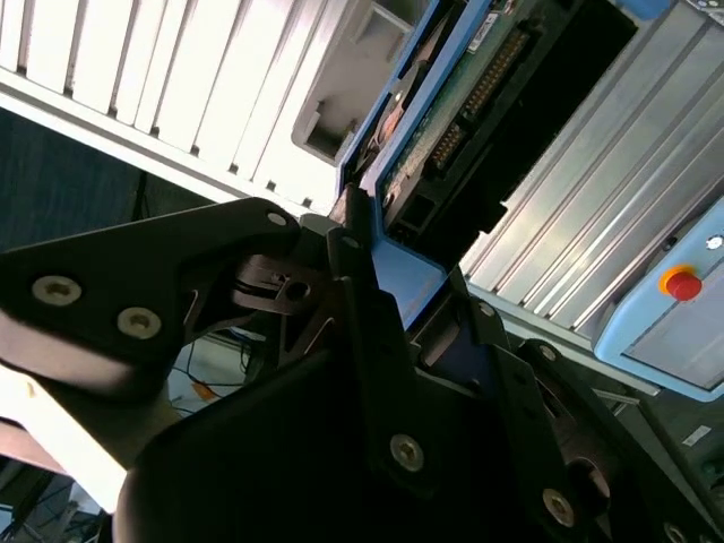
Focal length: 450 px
Is pixel (451, 296) farther from the camera than pixel (224, 27)? Return JSON.
=> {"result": false}
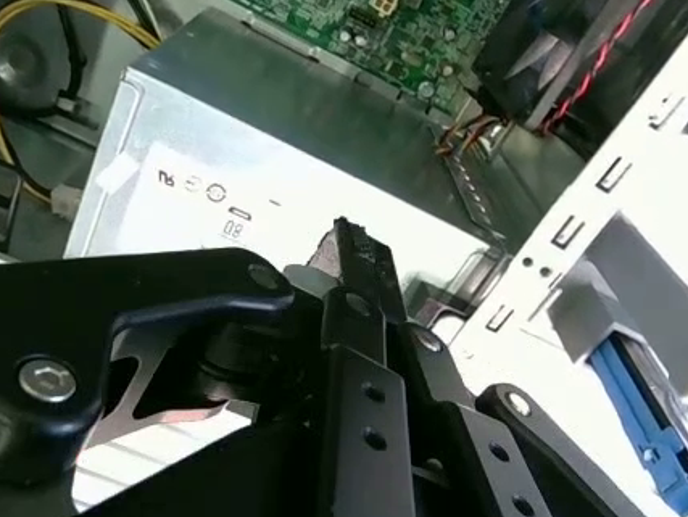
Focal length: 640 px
Is pixel (332, 482) farther from the camera than pixel (669, 226)? Return JSON.
=> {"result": false}
